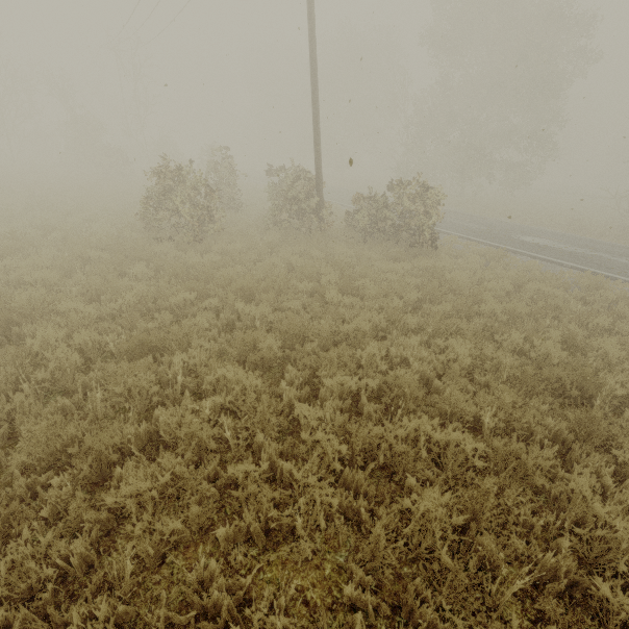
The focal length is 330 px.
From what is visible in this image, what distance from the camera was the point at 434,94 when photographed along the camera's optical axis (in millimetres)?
28224

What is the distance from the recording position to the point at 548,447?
15.2 feet

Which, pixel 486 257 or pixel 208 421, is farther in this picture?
pixel 486 257

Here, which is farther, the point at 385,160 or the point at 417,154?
the point at 385,160

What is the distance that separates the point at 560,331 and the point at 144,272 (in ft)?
32.7

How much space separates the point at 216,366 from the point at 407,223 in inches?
394

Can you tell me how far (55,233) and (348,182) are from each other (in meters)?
34.2

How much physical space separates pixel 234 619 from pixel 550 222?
87.4ft

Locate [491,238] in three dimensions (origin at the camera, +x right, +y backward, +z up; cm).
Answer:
(829, -1567, 356)

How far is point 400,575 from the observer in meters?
3.23

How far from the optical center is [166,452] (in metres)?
3.86

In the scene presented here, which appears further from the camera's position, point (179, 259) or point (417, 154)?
point (417, 154)

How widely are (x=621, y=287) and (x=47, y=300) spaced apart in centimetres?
1604

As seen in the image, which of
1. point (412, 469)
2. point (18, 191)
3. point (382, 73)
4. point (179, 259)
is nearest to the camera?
point (412, 469)

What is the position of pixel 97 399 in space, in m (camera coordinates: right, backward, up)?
(-3.01, -4.61, -1.17)

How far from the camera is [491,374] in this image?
5.65 meters

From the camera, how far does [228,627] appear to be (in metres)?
2.79

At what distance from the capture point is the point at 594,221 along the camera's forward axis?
74.2ft

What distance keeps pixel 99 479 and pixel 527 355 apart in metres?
7.39

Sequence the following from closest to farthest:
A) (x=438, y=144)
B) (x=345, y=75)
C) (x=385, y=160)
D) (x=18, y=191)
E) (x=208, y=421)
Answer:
(x=208, y=421)
(x=18, y=191)
(x=438, y=144)
(x=345, y=75)
(x=385, y=160)

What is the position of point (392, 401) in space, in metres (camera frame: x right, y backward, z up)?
(1.19, -5.13, -1.33)

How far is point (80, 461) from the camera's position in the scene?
375 centimetres
